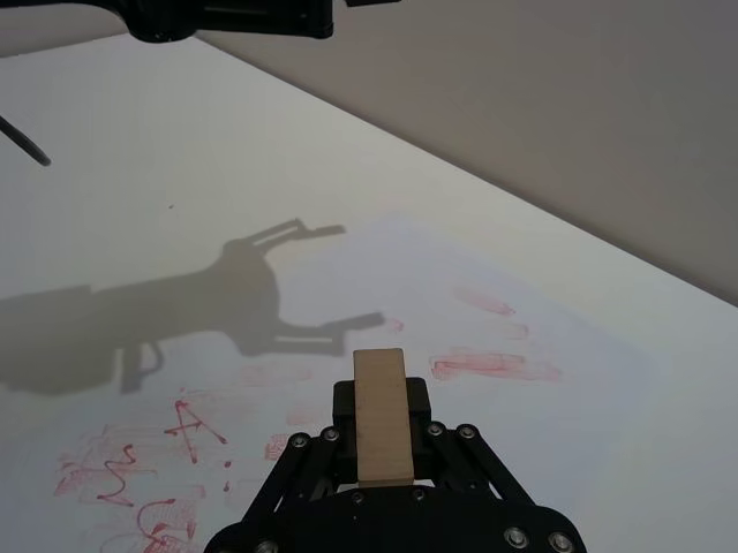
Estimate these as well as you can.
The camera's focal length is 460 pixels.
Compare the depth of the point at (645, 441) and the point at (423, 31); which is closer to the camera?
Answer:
From the camera's viewpoint, the closer of the point at (645, 441) and the point at (423, 31) is the point at (645, 441).
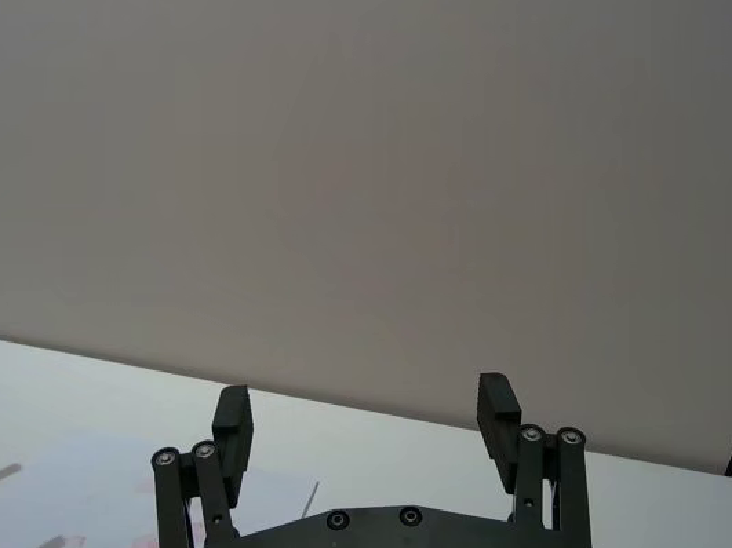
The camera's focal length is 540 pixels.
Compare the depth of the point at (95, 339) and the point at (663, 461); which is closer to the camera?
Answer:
From the camera's viewpoint, the closer of the point at (95, 339) and the point at (663, 461) is the point at (663, 461).
